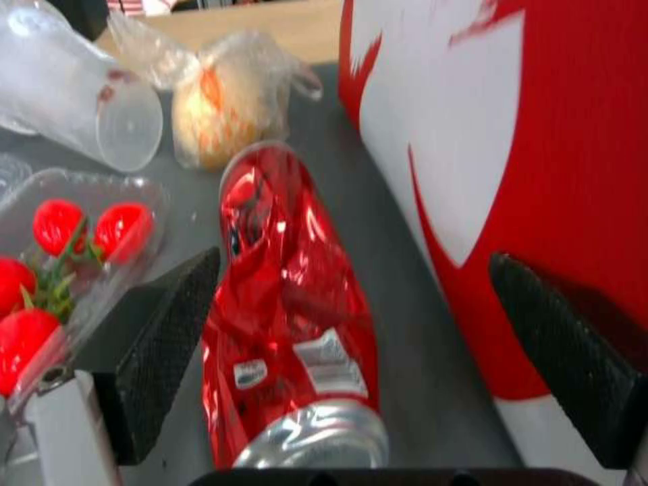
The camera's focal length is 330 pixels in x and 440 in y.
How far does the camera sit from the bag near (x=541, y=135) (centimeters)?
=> 9 centimeters
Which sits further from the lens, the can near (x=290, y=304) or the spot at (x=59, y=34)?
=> the spot at (x=59, y=34)
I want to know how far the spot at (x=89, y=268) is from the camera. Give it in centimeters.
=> 19 centimeters
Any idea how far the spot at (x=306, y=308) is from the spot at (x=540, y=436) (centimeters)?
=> 9 centimeters
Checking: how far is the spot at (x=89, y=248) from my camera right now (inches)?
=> 8 inches
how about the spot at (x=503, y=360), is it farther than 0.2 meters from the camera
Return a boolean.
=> false
